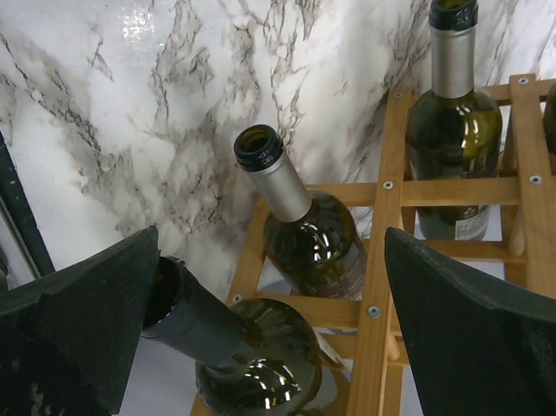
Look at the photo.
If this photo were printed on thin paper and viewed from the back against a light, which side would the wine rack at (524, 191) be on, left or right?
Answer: left
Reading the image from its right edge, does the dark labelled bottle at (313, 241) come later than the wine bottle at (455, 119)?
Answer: yes
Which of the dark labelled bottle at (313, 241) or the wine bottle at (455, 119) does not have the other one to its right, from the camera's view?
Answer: the wine bottle
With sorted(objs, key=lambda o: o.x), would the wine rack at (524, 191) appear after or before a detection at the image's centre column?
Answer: after
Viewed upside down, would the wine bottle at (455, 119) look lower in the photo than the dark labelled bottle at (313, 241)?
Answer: yes
